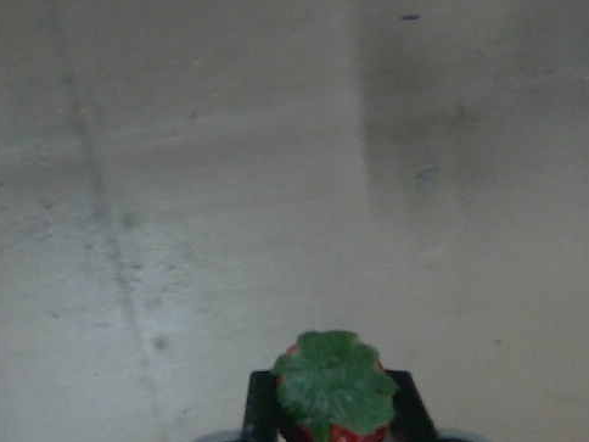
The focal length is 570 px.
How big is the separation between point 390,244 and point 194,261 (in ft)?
0.273

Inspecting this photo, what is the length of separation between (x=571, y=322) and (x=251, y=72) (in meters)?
0.171

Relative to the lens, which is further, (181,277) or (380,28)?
(181,277)

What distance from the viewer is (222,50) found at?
216 millimetres

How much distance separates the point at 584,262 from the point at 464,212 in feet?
0.182

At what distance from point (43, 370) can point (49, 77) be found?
0.133 meters

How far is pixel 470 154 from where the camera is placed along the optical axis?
22.5 centimetres

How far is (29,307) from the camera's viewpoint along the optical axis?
251 millimetres

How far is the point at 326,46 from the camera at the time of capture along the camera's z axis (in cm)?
21.4

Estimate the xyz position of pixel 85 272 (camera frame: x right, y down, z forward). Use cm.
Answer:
(-9.0, 2.2, 24.5)

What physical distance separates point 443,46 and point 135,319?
6.76 inches

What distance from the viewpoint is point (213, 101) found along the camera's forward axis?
22.1 cm

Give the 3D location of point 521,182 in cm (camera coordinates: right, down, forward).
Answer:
(9.1, -1.6, 22.7)

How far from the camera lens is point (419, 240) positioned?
0.236m

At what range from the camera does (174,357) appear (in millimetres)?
256

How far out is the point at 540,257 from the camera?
0.237 m

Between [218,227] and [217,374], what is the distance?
2.76 inches

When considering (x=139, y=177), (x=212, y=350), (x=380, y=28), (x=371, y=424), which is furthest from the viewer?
(x=212, y=350)

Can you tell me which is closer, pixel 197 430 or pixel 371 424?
pixel 371 424

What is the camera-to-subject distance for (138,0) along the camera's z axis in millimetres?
211

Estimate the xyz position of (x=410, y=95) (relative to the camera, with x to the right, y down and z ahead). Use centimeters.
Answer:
(4.5, -4.9, 21.9)

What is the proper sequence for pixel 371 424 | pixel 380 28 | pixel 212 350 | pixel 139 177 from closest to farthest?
pixel 371 424
pixel 380 28
pixel 139 177
pixel 212 350
